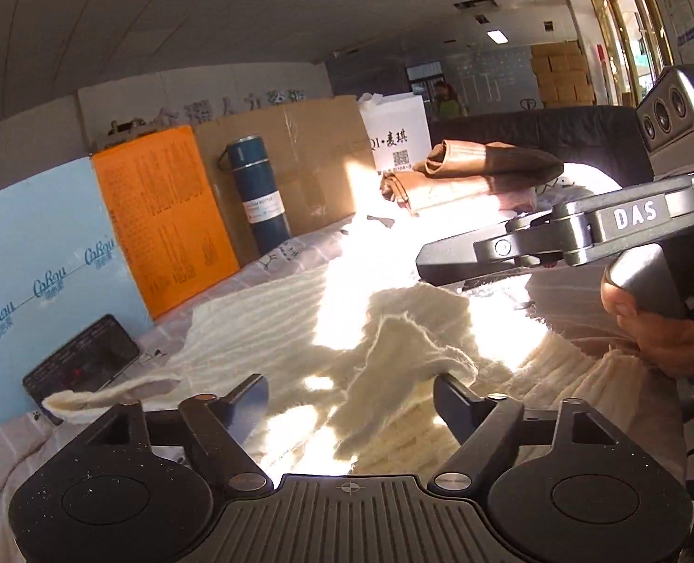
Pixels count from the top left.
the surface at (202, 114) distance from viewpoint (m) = 4.0
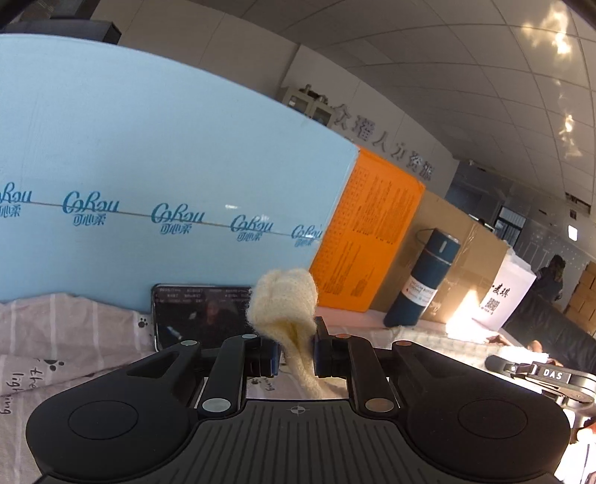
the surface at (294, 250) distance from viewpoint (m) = 0.4
